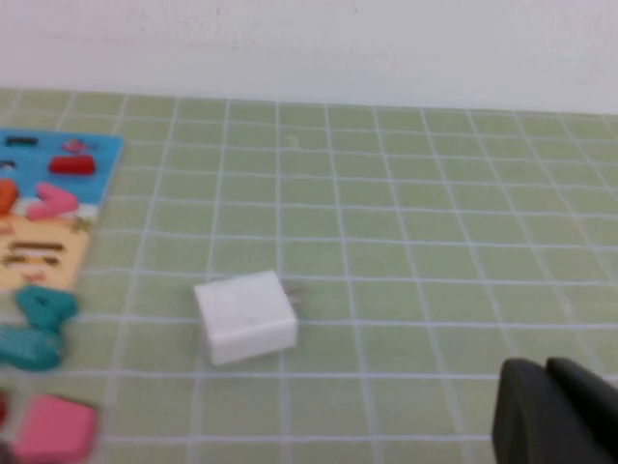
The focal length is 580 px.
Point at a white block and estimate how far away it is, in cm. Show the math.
Position in the image: (246, 315)
Edges: (203, 326), (291, 305)
Span in the image = sqrt((291 - 203)^2 + (326 - 305)^2) = 90 px
Real span ≈ 4.5 cm
Distance from the camera = focal length * real span / span in the image = 580 * 4.5 / 90 = 29.0 cm
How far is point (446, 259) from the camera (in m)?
0.362
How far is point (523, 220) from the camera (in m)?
0.394
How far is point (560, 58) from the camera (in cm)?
46.8
